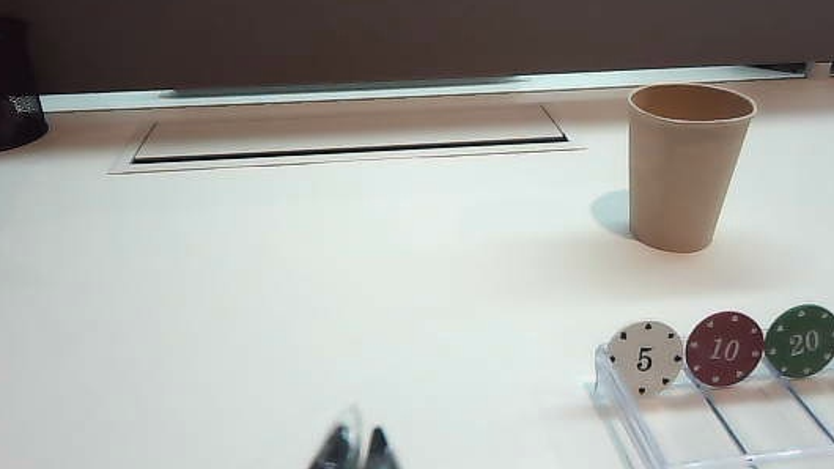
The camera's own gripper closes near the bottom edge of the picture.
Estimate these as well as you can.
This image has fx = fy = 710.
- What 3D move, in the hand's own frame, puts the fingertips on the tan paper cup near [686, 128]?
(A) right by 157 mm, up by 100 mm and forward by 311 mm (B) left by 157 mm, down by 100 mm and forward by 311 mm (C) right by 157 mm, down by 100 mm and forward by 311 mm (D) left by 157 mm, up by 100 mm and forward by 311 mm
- (C) right by 157 mm, down by 100 mm and forward by 311 mm
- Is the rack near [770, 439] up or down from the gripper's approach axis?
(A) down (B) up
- (A) down
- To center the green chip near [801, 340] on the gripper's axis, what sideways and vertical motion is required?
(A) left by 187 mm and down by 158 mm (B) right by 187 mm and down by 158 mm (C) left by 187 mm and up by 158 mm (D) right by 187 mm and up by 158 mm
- (B) right by 187 mm and down by 158 mm
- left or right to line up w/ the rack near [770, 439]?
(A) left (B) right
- (B) right
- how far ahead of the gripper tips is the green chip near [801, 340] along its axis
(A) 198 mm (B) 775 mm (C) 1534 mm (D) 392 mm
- (A) 198 mm
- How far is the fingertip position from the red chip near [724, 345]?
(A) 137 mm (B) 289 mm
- (B) 289 mm
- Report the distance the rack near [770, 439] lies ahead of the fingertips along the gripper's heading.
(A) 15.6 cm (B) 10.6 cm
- (A) 15.6 cm
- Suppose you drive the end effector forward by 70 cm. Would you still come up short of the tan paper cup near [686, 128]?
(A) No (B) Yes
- (A) No
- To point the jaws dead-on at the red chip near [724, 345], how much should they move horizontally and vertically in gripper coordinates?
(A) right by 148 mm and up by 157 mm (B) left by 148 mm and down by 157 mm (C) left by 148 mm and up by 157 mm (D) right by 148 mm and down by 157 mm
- (D) right by 148 mm and down by 157 mm
